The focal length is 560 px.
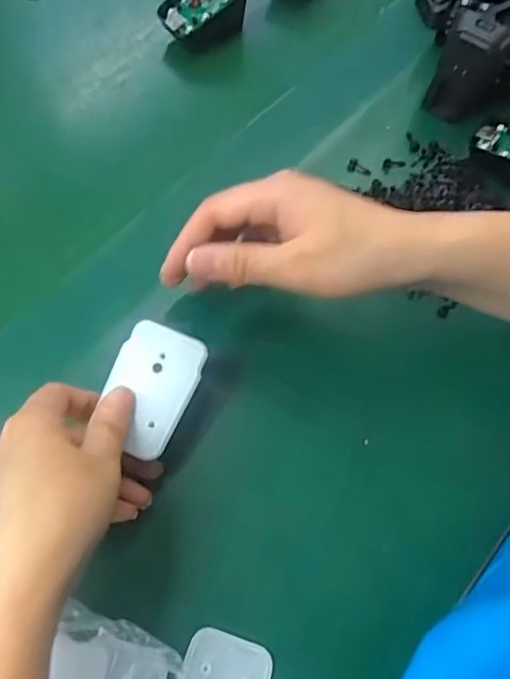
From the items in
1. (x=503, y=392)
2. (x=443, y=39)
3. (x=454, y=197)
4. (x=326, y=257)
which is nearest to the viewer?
(x=326, y=257)

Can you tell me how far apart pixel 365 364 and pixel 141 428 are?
0.482 ft

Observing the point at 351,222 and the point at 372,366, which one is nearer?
the point at 351,222

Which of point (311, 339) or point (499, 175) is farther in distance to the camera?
point (499, 175)

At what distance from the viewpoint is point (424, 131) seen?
1.424 feet

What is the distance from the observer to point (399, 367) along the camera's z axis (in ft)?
1.153

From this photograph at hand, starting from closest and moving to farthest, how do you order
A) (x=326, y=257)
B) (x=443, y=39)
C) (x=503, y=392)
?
(x=326, y=257) → (x=503, y=392) → (x=443, y=39)

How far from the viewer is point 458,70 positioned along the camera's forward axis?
40.8 centimetres

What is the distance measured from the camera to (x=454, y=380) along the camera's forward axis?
13.68 inches

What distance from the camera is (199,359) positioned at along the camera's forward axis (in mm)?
298

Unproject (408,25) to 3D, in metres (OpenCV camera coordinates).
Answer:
(0.135, -0.280, 0.513)

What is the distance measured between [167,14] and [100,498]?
392 mm

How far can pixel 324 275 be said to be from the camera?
0.272 m

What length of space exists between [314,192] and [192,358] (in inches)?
4.14

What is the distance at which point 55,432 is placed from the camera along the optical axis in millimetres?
239

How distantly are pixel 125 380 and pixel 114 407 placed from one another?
2.4 centimetres

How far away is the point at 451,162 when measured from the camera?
0.420 meters

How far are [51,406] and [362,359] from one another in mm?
190

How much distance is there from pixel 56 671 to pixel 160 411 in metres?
0.131

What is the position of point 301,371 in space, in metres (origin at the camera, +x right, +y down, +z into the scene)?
(0.029, 0.021, 0.353)

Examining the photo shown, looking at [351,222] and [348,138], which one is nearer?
[351,222]

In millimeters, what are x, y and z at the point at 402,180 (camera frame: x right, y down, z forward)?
(105, -113, 408)

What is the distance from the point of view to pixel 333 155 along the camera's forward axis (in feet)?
1.366
